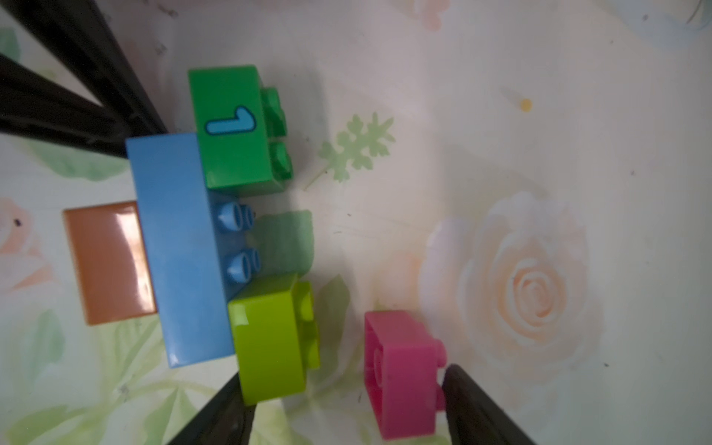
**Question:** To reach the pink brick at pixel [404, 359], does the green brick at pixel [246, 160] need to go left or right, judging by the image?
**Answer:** right

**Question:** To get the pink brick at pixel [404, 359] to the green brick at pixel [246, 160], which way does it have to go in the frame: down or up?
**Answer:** up

